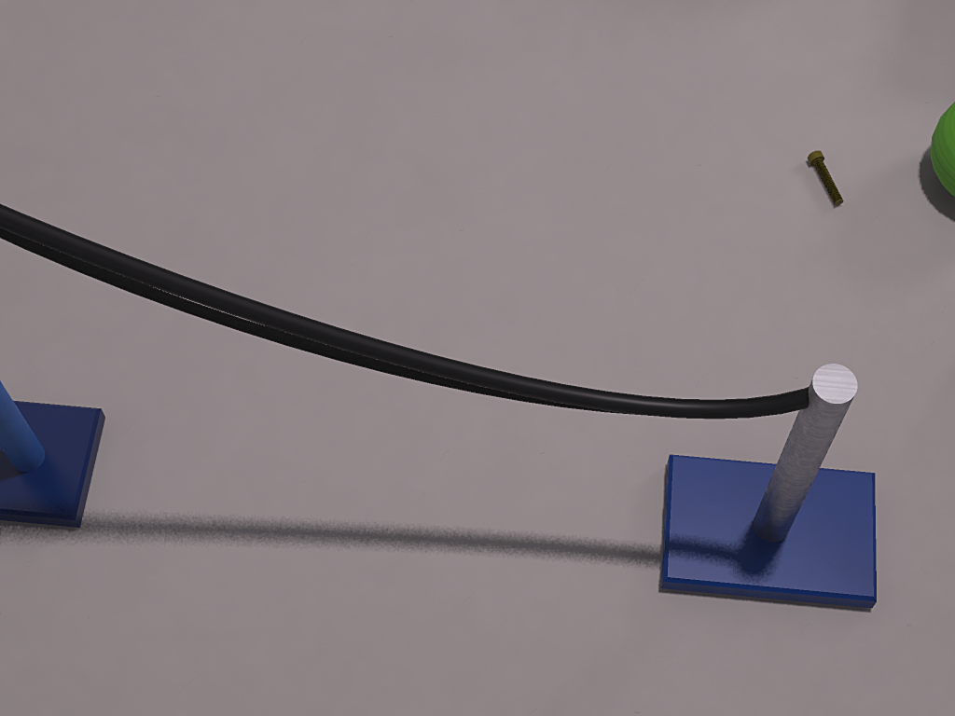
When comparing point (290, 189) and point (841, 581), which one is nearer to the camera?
point (841, 581)

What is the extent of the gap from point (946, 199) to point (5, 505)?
0.57 meters

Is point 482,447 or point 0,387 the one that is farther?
point 482,447

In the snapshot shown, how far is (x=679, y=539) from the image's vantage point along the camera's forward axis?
0.82 meters

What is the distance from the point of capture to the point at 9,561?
834 millimetres

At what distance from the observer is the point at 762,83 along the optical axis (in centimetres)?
97.2

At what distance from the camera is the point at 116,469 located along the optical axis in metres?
0.86

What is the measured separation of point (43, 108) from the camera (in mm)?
967

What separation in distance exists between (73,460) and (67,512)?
3.0cm

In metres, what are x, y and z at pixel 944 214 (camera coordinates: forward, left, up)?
(0.928, -0.277, 0.085)

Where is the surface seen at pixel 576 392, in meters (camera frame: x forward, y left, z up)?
(0.705, -0.045, -0.015)

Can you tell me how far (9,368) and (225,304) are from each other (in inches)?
11.02

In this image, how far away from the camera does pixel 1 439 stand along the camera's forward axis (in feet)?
2.63

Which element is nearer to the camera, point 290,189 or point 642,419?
point 642,419

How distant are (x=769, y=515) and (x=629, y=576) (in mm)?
84

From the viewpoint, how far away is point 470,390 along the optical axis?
0.71m

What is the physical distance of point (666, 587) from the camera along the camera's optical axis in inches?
32.31
